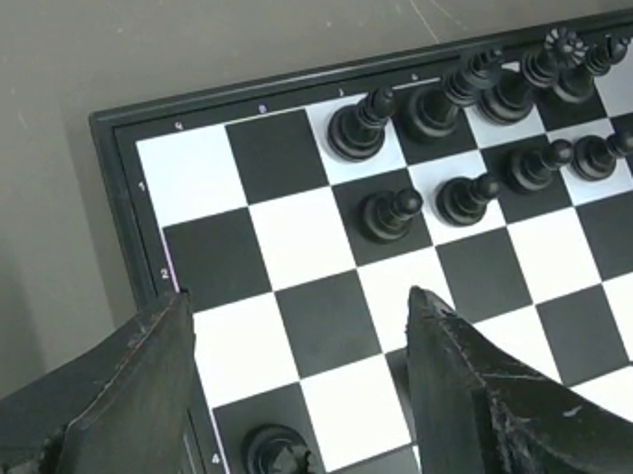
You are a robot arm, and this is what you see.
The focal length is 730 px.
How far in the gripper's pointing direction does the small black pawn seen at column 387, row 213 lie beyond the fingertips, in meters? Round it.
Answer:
0.10
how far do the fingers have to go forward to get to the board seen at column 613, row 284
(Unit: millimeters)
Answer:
101
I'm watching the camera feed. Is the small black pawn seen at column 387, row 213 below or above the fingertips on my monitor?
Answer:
above
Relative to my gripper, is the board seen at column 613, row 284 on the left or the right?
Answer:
right
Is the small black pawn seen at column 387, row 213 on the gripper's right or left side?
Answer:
right
